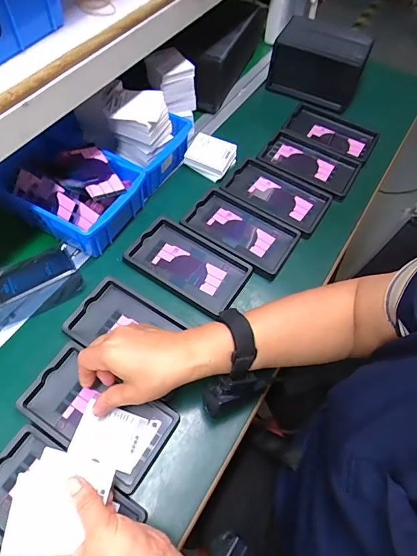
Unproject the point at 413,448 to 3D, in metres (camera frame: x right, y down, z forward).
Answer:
(0.137, 0.114, 0.252)

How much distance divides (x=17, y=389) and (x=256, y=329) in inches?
10.87

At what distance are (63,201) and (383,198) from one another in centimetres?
90.3

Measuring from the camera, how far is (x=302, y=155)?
0.659m

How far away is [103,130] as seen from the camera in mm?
590

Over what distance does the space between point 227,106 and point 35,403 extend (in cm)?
64.2

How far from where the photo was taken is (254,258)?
0.532 m

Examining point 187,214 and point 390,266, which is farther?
point 390,266

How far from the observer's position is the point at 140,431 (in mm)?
413

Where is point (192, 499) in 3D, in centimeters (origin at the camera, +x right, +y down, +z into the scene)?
(-1.7, 22.9, 39.0)

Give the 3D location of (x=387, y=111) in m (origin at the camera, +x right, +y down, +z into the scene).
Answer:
(0.352, -0.328, 0.742)

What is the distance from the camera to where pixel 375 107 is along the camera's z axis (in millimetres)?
737

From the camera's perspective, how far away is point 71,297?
48.9cm

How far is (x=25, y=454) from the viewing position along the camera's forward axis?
15.70 inches

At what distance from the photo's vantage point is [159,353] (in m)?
0.367

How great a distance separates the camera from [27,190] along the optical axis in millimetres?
524

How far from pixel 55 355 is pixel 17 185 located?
247mm

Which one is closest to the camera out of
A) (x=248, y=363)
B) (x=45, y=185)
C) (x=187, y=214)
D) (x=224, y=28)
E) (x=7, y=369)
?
(x=248, y=363)

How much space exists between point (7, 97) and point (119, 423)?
344 millimetres

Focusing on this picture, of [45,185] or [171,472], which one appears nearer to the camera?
[171,472]

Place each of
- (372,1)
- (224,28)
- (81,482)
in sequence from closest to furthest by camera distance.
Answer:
1. (81,482)
2. (224,28)
3. (372,1)

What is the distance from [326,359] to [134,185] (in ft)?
1.097

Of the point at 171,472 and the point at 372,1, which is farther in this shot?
the point at 372,1
